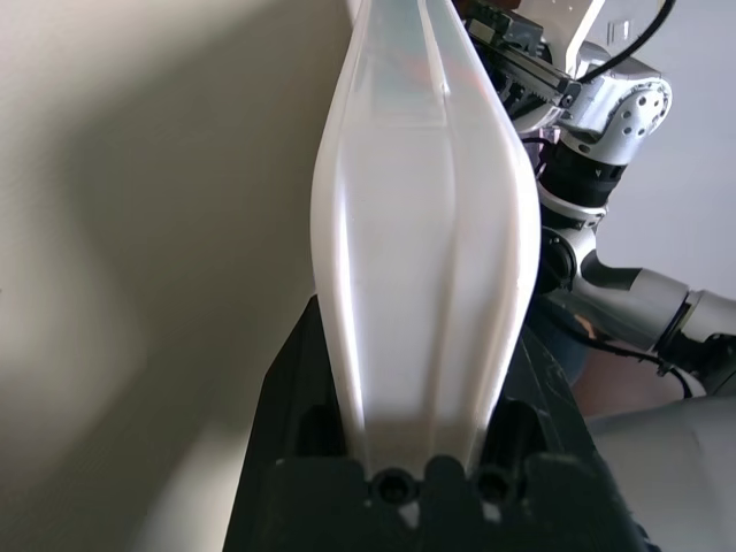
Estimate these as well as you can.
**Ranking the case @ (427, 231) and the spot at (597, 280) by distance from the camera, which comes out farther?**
Seen from the camera, of the case @ (427, 231) and the spot at (597, 280) the further one is the spot at (597, 280).

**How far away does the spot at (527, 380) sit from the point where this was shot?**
The depth of the spot at (527, 380) is 81 mm.

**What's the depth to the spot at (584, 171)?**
The camera is separated from the spot at (584, 171) by 437 mm.

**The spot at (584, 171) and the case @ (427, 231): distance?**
The distance separating the spot at (584, 171) and the case @ (427, 231) is roughly 428 mm.

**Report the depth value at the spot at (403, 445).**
The distance between the lens and the spot at (403, 445) is 75 mm.

